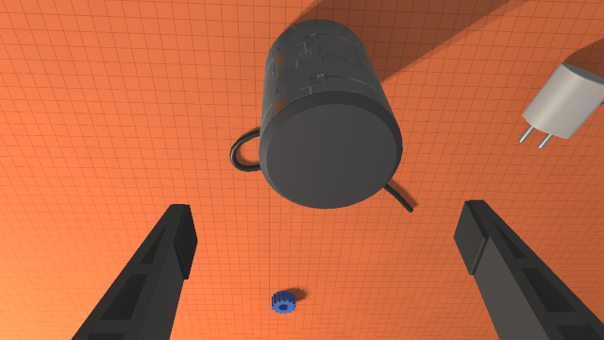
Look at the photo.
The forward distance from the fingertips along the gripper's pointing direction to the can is 6.3 cm.
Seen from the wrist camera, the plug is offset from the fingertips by 18.0 cm to the right.
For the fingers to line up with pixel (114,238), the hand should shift 18.7 cm to the left.
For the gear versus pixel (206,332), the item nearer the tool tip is the gear.
